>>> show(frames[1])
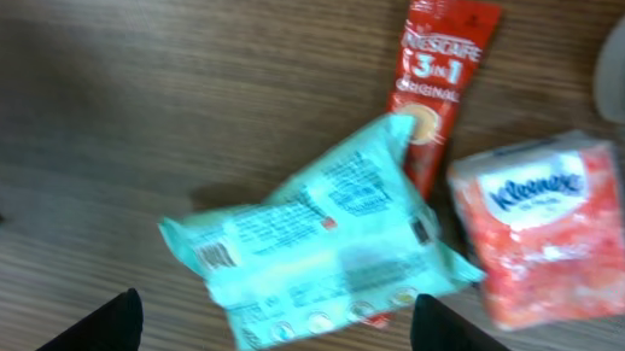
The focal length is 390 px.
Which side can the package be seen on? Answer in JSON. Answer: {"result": "right"}
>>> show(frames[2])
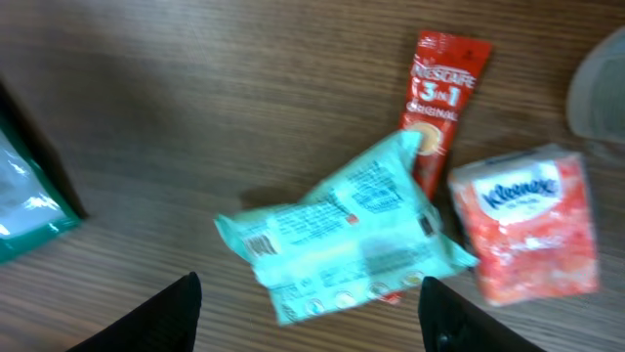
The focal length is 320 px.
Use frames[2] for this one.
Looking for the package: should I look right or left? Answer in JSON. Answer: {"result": "right"}
